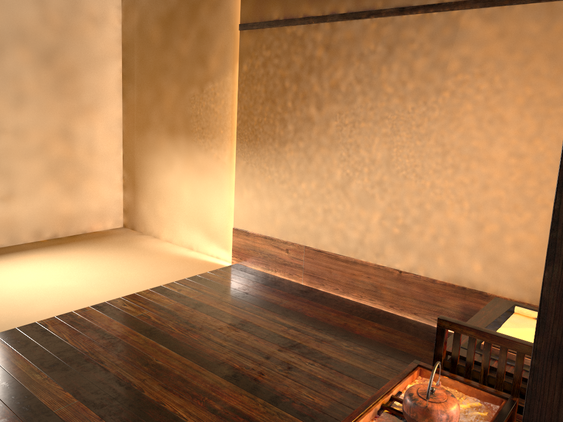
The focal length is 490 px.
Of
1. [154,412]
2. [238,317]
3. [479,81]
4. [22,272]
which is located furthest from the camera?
[22,272]

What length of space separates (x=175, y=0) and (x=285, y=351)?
344 centimetres

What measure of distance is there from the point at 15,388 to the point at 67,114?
3189 millimetres

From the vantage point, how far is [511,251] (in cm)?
288

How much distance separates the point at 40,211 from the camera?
4769mm

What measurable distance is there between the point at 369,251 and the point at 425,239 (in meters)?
0.44

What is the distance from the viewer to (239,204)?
4277mm

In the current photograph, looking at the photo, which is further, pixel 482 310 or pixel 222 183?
pixel 222 183

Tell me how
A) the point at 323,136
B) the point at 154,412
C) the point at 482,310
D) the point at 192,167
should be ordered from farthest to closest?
the point at 192,167
the point at 323,136
the point at 482,310
the point at 154,412

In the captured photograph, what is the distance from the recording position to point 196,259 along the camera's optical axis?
179 inches

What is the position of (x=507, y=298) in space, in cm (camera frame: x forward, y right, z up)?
(292, 135, -61)

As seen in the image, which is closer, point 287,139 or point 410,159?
point 410,159

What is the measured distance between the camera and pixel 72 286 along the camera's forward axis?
12.3ft

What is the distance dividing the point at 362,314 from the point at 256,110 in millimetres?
1838

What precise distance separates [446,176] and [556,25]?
3.33ft

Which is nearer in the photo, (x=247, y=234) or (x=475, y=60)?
(x=475, y=60)

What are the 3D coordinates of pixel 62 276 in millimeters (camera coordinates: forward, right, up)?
(3909, -1753, -640)

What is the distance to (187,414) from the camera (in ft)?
7.12

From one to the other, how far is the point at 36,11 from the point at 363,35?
3.09 m

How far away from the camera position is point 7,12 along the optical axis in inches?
169

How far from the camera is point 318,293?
3720 mm

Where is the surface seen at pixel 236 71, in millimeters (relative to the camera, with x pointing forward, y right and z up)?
(4223, -393, 1090)

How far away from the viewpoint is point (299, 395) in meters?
2.36
